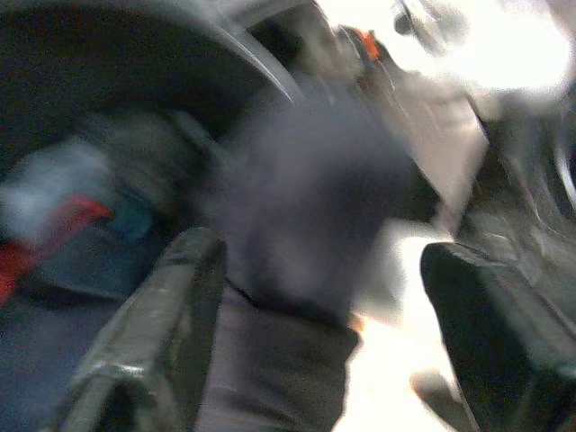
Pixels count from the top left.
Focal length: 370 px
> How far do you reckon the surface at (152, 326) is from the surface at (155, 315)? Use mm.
2 mm.
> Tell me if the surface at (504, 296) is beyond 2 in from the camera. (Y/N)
Y.
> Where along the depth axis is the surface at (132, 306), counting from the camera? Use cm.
6 cm.
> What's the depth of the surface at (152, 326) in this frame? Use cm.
6 cm.
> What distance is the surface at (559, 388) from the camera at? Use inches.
2 in.
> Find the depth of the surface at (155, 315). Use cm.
6 cm.
